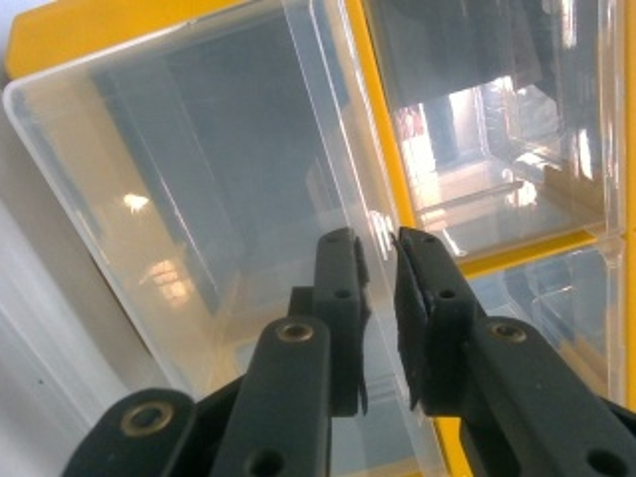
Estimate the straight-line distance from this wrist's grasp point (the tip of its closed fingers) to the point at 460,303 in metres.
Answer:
0.037

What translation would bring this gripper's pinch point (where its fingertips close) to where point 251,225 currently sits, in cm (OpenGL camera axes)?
(-4.1, 1.3, -6.3)

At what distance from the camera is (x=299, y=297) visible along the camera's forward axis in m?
0.088

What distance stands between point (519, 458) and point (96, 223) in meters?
0.139

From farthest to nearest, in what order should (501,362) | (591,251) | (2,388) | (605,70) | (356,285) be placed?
(591,251)
(605,70)
(2,388)
(356,285)
(501,362)

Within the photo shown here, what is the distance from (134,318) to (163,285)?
1.7cm

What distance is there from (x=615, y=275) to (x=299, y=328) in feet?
0.545

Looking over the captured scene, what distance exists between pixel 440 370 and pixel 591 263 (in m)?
0.143

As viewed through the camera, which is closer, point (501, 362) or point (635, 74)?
point (501, 362)

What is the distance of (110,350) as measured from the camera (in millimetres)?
157

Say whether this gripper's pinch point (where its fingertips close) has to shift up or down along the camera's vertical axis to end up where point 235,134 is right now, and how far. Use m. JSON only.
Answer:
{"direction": "up", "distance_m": 0.045}

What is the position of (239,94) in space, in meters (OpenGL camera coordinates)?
(-0.026, 0.047, -0.142)

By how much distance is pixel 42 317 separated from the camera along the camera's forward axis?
0.378 ft

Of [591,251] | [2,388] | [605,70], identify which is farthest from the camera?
[591,251]

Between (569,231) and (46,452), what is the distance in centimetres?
20.1

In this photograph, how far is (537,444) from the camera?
1.97 inches

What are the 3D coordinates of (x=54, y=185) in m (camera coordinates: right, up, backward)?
(-0.076, 0.015, -0.127)

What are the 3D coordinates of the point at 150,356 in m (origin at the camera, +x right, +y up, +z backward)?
(-0.070, -0.049, -0.183)

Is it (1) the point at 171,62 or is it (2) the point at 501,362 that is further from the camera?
(1) the point at 171,62

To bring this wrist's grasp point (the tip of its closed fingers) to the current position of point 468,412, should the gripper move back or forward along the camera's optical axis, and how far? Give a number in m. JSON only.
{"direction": "back", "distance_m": 0.037}

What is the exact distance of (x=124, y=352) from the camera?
6.57 inches

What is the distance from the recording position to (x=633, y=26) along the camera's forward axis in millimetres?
140

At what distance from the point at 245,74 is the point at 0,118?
6.9 centimetres

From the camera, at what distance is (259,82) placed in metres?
0.138

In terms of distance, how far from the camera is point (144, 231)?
16.7cm

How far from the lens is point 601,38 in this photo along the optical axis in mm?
143

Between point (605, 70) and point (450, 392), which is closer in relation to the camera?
point (450, 392)
